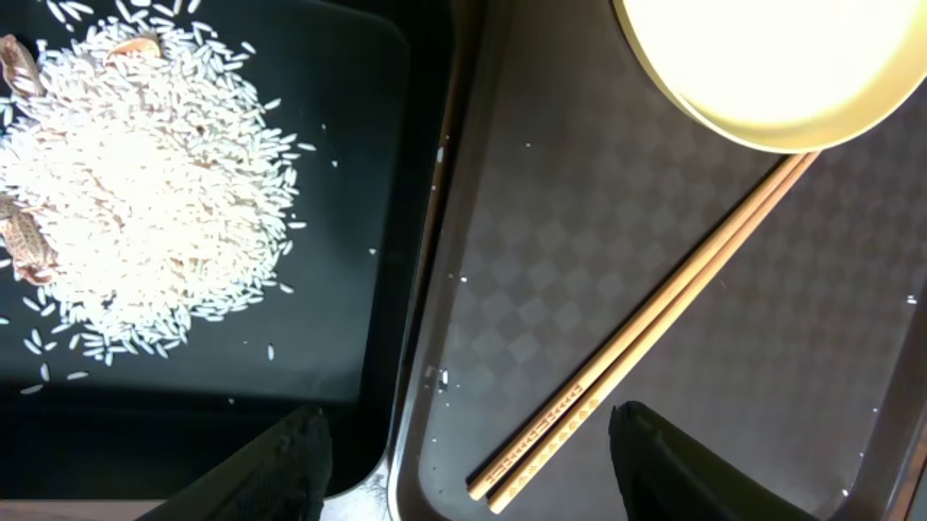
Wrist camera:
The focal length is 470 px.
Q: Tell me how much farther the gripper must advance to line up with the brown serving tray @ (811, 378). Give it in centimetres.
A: About 13.5 centimetres.
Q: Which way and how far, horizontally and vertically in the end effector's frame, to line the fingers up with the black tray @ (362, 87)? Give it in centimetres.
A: Left by 4.0 centimetres; up by 5.3 centimetres.
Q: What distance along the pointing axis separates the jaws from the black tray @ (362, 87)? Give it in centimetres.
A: About 12.1 centimetres.
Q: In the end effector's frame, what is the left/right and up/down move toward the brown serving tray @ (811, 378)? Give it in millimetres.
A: Right by 194 millimetres; down by 101 millimetres.
